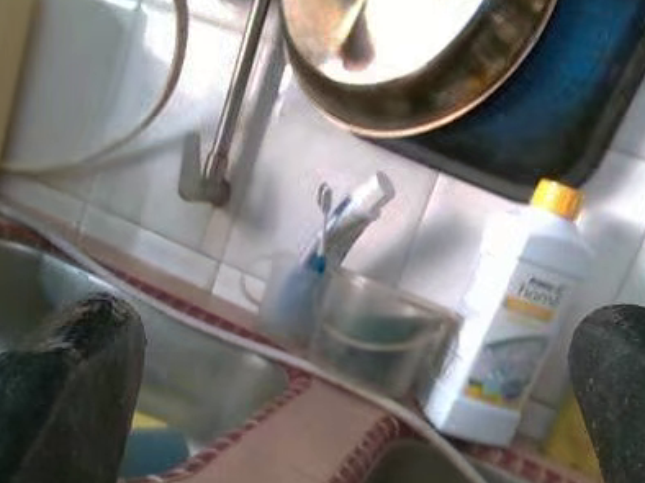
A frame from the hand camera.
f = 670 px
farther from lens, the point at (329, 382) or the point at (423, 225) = The point at (423, 225)
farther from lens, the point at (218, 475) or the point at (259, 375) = The point at (259, 375)
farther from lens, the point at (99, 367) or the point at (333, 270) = The point at (333, 270)
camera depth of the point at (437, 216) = 64.7cm
